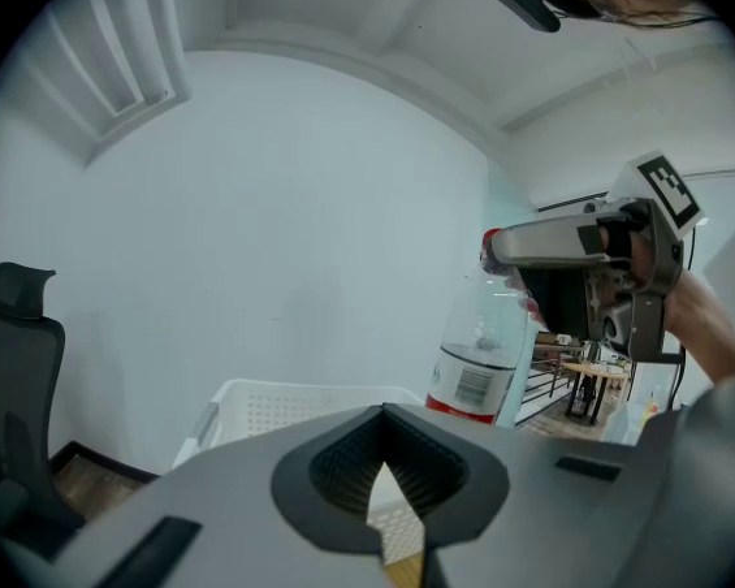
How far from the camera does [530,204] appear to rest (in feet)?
4.511

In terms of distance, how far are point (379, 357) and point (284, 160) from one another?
3.346 ft

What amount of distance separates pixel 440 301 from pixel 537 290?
3.191 feet

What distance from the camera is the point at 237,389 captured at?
0.943ft

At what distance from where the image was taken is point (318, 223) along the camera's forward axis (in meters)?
0.829

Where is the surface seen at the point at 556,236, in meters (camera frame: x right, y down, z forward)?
(0.122, -0.040, 0.094)

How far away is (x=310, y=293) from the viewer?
0.815m

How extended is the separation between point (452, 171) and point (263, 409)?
1.518 metres

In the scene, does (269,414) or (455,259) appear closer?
(269,414)

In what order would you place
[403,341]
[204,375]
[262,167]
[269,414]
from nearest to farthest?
[269,414] < [204,375] < [262,167] < [403,341]

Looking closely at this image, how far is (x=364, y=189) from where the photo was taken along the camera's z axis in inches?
35.77

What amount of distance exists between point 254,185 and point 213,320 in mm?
576

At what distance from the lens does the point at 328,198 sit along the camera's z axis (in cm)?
84.5

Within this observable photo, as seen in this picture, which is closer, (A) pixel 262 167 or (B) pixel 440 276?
(A) pixel 262 167

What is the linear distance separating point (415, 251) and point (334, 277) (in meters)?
0.453

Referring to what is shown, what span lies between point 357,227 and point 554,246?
2.832ft

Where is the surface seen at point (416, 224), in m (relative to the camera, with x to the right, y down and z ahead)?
(0.263, -0.381, 1.017)

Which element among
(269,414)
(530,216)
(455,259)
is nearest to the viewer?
(269,414)

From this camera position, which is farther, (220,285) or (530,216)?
(530,216)

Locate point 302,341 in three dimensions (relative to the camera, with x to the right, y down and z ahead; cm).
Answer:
(-27.6, 19.8, 79.7)

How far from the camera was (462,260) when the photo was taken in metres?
1.145

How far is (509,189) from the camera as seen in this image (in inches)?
48.98

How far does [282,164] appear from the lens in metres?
0.766
